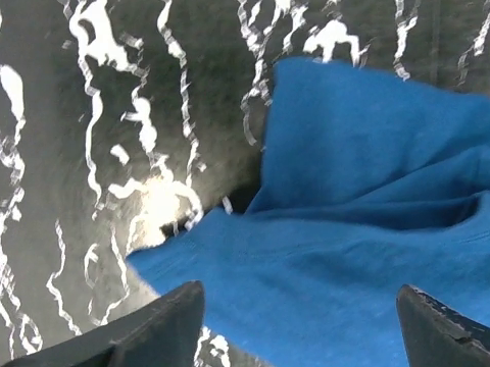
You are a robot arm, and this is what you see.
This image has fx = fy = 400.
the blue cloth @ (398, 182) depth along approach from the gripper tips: 9.2 cm.
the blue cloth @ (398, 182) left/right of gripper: Right.
